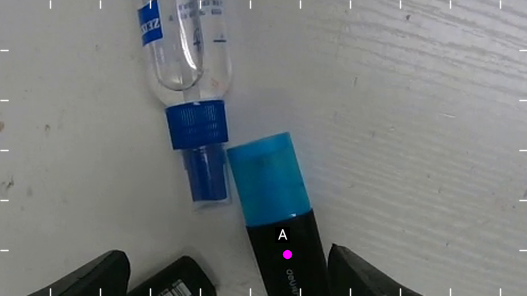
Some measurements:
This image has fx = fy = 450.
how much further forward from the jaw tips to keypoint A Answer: About 0.6 inches along the axis.
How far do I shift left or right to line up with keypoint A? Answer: I'd say 0.9 inches right.
